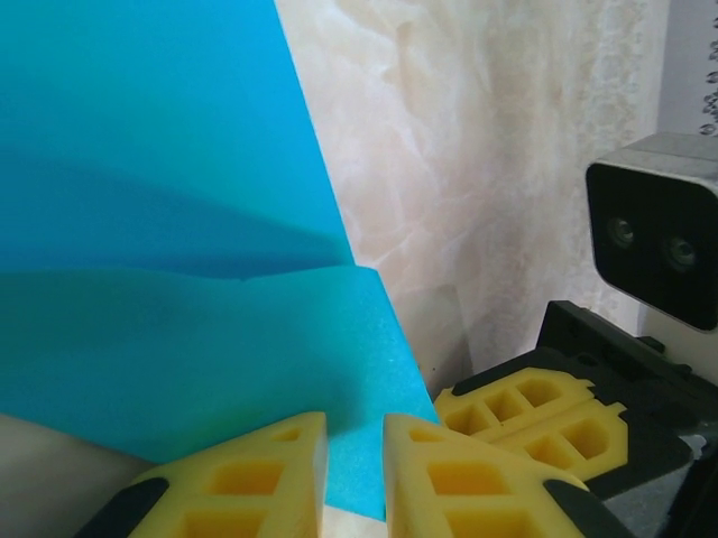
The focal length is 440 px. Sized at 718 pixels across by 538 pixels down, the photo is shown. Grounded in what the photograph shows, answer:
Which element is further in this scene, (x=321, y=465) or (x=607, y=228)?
(x=607, y=228)

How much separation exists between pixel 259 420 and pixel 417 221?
0.071 meters

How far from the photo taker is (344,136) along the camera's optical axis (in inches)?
3.90

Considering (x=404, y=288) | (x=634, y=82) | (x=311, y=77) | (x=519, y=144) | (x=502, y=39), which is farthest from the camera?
(x=634, y=82)

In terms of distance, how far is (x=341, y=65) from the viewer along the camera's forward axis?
0.314 feet

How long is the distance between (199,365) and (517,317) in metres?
0.164

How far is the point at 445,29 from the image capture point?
127 mm

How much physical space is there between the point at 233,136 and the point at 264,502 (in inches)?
2.25

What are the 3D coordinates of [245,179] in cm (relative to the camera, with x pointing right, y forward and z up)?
(-1.9, 7.8, 1.6)

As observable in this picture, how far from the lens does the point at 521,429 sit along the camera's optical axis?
10.4cm

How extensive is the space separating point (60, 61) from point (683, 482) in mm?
147

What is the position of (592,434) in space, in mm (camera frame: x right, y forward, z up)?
(56, 101, -37)

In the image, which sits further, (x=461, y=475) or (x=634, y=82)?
(x=634, y=82)

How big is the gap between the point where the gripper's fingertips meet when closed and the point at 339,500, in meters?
0.023

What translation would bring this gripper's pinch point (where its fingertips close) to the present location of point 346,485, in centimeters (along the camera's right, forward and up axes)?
(-0.2, 1.0, -1.6)

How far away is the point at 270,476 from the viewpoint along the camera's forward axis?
0.235ft

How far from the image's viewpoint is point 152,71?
0.208 feet

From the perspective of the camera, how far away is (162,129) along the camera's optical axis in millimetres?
65

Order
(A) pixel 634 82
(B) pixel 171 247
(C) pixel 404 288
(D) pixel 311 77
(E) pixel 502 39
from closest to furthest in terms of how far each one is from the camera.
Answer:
(B) pixel 171 247 < (D) pixel 311 77 < (C) pixel 404 288 < (E) pixel 502 39 < (A) pixel 634 82

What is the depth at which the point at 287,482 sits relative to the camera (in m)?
0.064

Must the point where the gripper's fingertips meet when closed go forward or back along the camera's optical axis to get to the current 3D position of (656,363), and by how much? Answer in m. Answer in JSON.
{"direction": "forward", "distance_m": 0.022}

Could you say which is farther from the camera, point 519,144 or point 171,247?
point 519,144

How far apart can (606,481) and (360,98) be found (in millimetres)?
97

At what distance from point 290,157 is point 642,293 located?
10.8 cm

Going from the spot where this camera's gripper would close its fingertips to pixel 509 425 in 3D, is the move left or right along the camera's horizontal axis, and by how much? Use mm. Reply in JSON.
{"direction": "right", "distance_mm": 37}

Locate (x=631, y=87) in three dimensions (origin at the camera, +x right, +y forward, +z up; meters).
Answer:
(0.226, 0.354, 0.150)

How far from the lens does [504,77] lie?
16.2 centimetres
